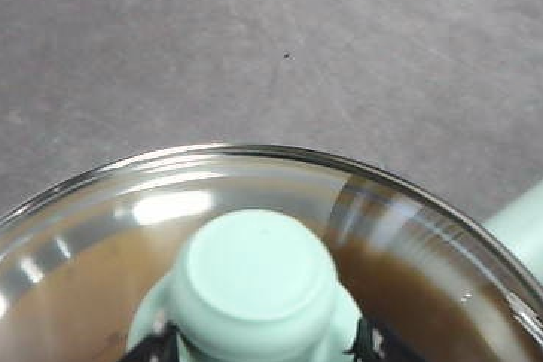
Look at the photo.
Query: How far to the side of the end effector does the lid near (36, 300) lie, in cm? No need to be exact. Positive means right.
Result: -6
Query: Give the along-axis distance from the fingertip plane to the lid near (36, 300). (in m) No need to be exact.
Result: 0.05
